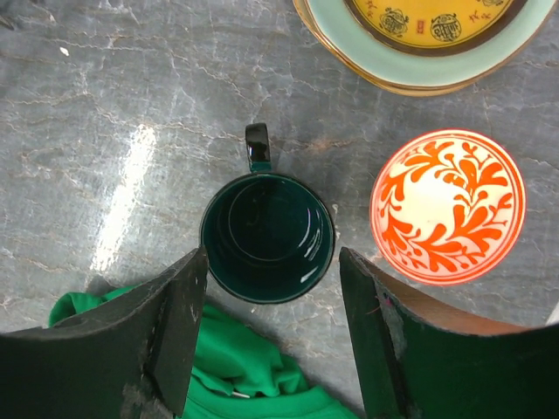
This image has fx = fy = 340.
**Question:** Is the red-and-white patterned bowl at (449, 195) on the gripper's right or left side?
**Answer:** right

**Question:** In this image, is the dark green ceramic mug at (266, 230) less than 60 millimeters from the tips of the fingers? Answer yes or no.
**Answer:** no

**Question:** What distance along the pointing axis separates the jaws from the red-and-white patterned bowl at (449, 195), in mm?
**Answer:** 114 millimeters

